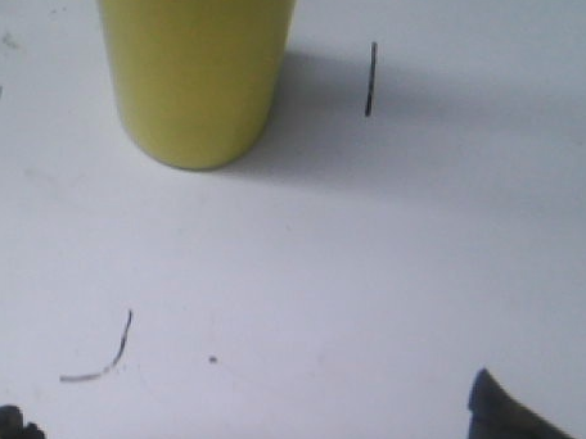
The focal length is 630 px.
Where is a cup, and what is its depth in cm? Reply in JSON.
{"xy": [195, 49], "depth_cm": 18.6}
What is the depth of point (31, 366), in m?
0.233
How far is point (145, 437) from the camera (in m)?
0.229
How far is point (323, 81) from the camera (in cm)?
27.9
